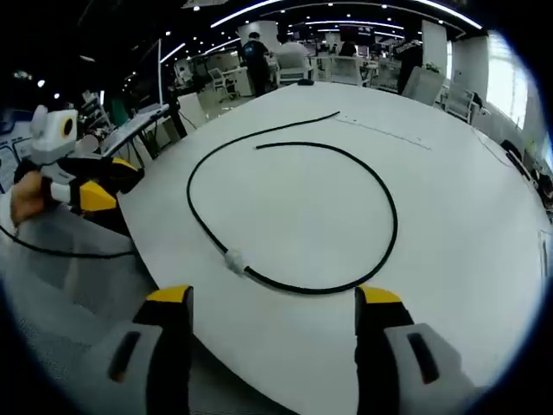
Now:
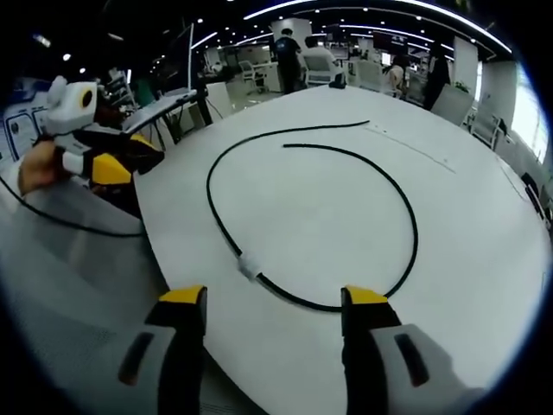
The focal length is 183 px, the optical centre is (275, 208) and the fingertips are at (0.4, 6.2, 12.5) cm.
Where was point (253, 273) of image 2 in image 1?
[240, 268]
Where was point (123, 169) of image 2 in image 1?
[109, 195]
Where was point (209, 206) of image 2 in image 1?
[192, 213]
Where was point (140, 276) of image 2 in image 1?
[137, 295]
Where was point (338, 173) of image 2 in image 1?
[312, 166]
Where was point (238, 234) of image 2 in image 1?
[222, 235]
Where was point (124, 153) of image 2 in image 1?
[107, 177]
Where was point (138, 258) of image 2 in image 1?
[133, 277]
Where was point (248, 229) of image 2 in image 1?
[232, 229]
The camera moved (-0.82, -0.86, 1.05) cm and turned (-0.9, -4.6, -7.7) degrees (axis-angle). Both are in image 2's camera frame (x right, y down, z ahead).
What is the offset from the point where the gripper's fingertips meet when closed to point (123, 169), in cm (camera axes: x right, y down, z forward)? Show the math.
In image 1: (109, 195)
Lens distortion: too large to triangulate
Depth: about 13.6 cm
Right of the camera: about -15.5 cm
Down from the camera: about -4.1 cm
From the fingertips = (right, down, depth) - fingertips = (-15.5, -4.1, 13.6) - (0.4, 6.2, 12.5) = (-15.9, -10.3, 1.1) cm
Between the fingers? no
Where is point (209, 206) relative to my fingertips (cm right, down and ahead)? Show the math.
In image 1: (192, 213)
Lens distortion: small
With the camera's turn undone = (192, 213) rotated by (0.9, 4.6, 7.7) degrees = (209, 200)
Parallax in y = 200 - 206 = -6 px, too small to triangulate
Depth: about 29.7 cm
Right of the camera: about -11.2 cm
Down from the camera: about -0.4 cm
From the fingertips = (right, down, depth) - fingertips = (-11.2, -0.4, 29.7) - (0.4, 6.2, 12.5) = (-11.6, -6.6, 17.2) cm
Between the fingers? no
